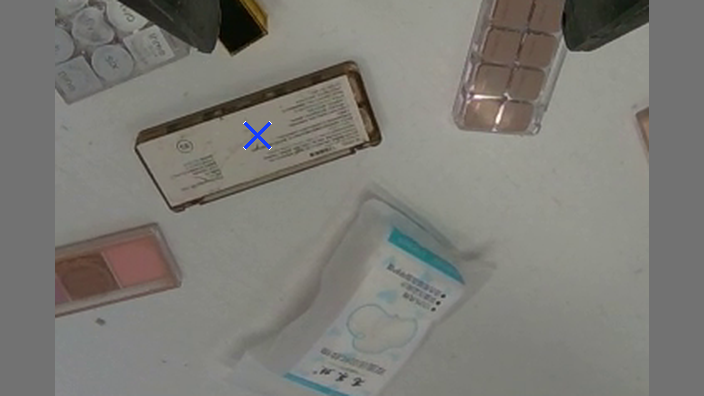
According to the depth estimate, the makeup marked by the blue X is 36.0 centimetres from the camera.
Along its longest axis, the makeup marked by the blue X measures 13.0 centimetres.
